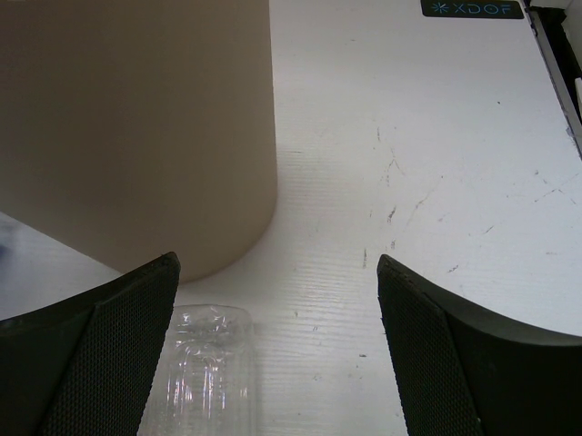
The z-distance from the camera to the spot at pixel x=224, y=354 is 23.4 cm.
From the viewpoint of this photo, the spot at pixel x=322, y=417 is 21.7 cm away.
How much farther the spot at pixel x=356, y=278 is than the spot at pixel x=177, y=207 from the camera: 8.6 cm.
